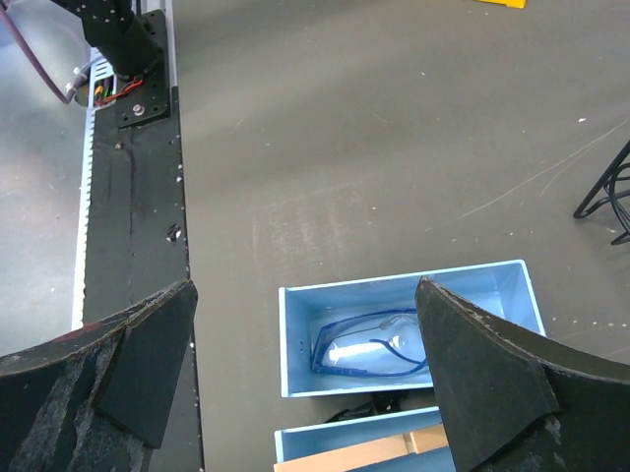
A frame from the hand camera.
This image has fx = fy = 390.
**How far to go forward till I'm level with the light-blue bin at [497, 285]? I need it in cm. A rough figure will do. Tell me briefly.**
Around 8 cm forward.

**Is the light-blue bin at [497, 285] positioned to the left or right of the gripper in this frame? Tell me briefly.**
Looks like right.

